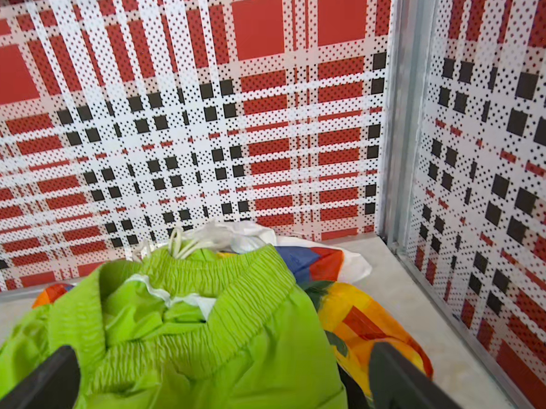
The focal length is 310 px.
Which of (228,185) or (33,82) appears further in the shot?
(228,185)

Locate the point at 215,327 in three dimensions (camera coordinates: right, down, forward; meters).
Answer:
(-0.056, 0.107, 0.292)

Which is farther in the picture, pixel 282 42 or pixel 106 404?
pixel 282 42

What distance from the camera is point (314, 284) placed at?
40.8 centimetres

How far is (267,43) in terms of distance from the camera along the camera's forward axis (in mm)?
431

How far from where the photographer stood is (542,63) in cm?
30.9

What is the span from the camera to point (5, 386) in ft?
0.749

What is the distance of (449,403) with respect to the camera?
79mm

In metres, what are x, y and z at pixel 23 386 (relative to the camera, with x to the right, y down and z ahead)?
(-0.062, 0.043, 0.072)

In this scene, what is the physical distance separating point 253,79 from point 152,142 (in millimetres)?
184

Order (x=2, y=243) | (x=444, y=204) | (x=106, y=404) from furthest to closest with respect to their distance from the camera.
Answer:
(x=2, y=243) > (x=444, y=204) > (x=106, y=404)

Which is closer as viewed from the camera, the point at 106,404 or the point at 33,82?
the point at 106,404

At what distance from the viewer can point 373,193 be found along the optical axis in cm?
57.6

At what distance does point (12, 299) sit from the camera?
50.2cm

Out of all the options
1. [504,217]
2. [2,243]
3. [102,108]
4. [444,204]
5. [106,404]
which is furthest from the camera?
[2,243]

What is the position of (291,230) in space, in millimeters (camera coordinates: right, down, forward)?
(29, 43, 593)

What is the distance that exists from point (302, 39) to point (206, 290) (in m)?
0.341

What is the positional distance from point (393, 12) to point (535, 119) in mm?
221

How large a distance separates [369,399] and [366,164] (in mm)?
348

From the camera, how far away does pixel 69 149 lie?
0.453 meters

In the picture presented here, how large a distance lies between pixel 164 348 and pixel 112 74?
35.2 cm

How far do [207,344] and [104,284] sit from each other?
13.4 cm

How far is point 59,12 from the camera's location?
35.7 cm
